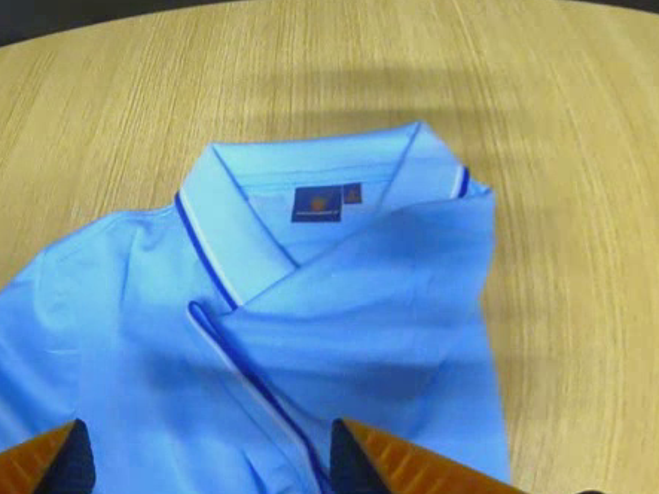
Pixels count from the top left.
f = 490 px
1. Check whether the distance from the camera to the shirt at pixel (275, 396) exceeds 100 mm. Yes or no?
Yes.
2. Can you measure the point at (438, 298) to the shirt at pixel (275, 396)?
103 mm.
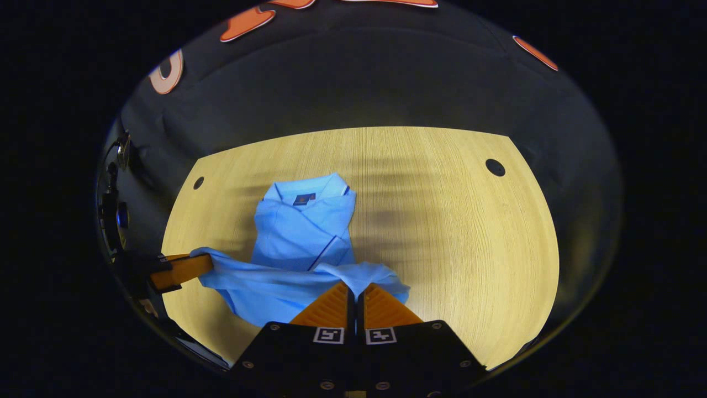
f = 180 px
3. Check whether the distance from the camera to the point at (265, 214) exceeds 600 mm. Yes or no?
No.
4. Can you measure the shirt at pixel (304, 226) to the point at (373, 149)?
247 mm.
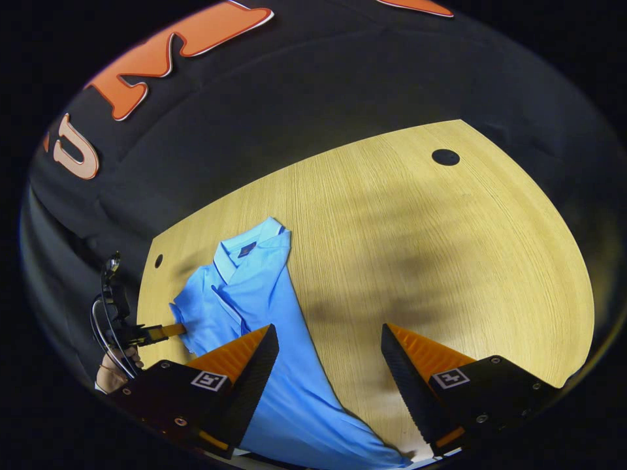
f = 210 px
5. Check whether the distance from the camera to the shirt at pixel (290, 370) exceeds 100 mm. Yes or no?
Yes.
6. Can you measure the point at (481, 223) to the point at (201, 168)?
564 mm.
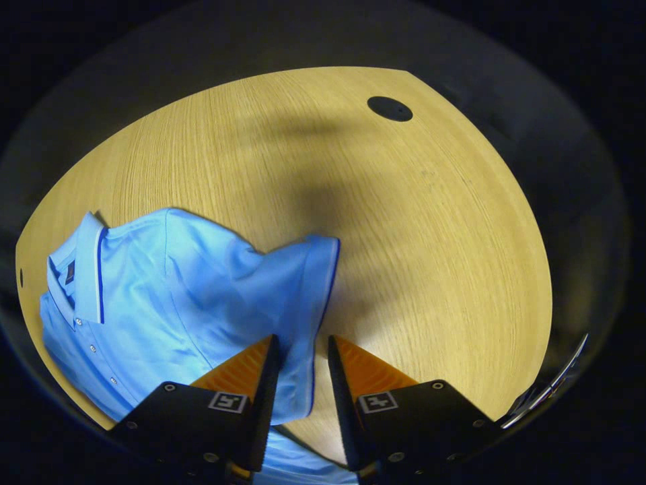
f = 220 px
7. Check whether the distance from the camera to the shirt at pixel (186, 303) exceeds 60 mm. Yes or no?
Yes.
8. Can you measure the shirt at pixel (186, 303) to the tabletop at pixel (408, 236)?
178 mm.
